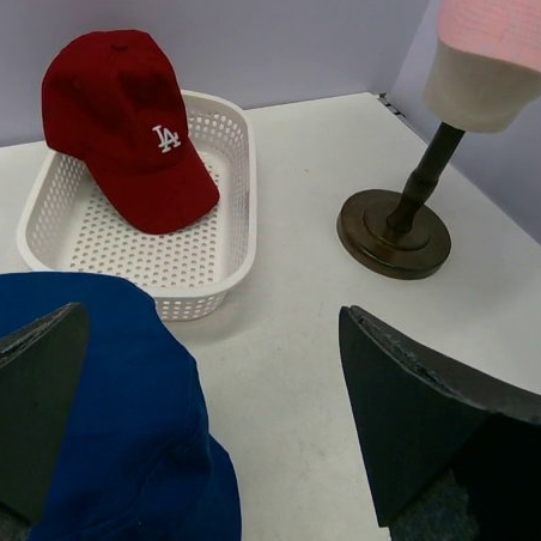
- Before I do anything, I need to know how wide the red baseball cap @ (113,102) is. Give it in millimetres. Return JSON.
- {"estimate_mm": 149}
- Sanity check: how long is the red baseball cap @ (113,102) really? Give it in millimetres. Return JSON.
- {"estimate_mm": 244}
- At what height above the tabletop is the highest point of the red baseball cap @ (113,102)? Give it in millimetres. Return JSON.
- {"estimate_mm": 182}
